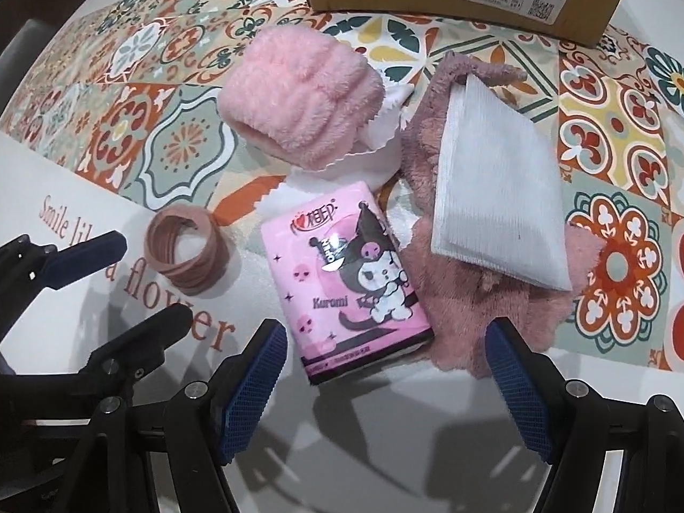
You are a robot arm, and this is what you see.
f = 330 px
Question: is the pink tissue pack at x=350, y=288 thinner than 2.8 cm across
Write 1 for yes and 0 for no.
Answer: 0

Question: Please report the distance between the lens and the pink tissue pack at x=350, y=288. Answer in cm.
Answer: 11.9 cm

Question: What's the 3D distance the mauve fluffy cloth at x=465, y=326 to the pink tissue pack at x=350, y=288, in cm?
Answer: 5.5 cm

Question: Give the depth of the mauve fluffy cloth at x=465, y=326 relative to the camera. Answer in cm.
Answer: 13.7 cm

